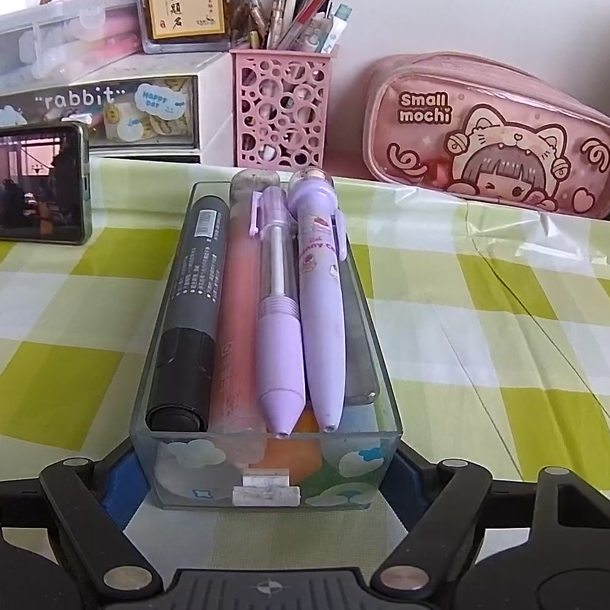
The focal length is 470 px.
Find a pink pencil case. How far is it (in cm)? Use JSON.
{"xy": [463, 125], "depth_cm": 27.8}
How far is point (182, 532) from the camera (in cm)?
13.6
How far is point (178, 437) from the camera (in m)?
0.113
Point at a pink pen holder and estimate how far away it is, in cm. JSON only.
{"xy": [282, 88], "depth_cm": 30.2}
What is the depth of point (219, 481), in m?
0.122
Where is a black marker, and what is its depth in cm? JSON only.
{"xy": [184, 359], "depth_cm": 12.8}
